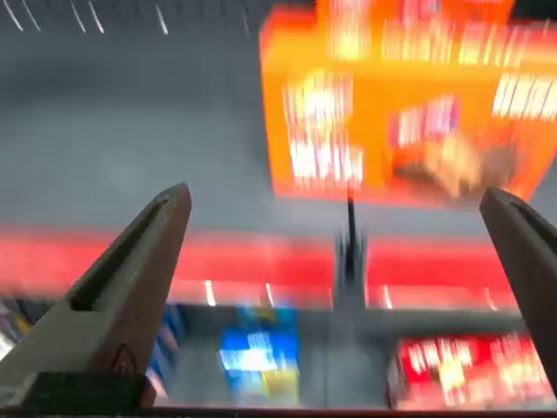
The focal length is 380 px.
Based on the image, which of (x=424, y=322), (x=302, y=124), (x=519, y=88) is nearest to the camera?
(x=519, y=88)

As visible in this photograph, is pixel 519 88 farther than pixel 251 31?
No

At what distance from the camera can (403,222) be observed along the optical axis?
25.3 centimetres

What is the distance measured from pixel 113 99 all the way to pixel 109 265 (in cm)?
32.4

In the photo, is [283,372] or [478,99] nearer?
[478,99]

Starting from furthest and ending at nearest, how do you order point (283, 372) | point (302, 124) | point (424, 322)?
point (424, 322)
point (283, 372)
point (302, 124)

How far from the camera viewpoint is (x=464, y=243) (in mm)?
240

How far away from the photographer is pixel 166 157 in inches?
12.33

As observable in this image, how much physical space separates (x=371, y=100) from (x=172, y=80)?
24.6 centimetres

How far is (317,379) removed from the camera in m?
0.627

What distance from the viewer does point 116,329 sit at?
0.077 m

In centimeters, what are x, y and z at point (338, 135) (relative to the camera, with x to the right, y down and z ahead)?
(3.7, -4.6, 23.3)

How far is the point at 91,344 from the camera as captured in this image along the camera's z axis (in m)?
0.071

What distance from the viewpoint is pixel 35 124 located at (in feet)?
1.140

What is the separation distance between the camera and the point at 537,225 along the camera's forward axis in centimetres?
9.5

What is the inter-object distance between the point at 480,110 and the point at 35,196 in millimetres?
305

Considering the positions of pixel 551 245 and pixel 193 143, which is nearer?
pixel 551 245

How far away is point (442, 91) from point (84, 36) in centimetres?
42.0

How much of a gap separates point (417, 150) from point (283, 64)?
95mm

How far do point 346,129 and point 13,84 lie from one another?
1.133ft

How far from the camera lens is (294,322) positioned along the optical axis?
2.149ft

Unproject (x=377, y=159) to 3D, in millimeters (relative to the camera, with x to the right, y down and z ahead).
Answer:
(64, -32, 239)

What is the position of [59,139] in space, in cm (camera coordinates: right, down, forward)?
(-18.2, -5.8, 33.3)
